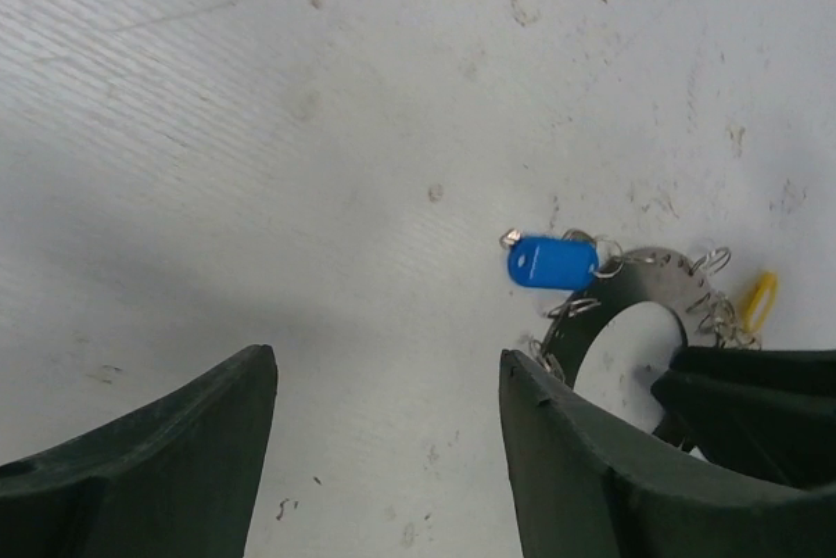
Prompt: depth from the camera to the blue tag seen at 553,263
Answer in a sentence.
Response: Seen from the camera, the blue tag seen at 553,263 lies at a depth of 25.5 cm.

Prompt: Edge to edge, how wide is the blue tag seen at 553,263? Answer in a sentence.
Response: The width of the blue tag seen at 553,263 is 2.2 cm.

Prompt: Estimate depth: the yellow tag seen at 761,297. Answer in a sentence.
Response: The estimated depth of the yellow tag seen at 761,297 from the camera is 34.7 cm.

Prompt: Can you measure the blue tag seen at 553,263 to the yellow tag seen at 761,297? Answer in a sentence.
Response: The yellow tag seen at 761,297 lies at a distance from the blue tag seen at 553,263 of about 17.2 cm.

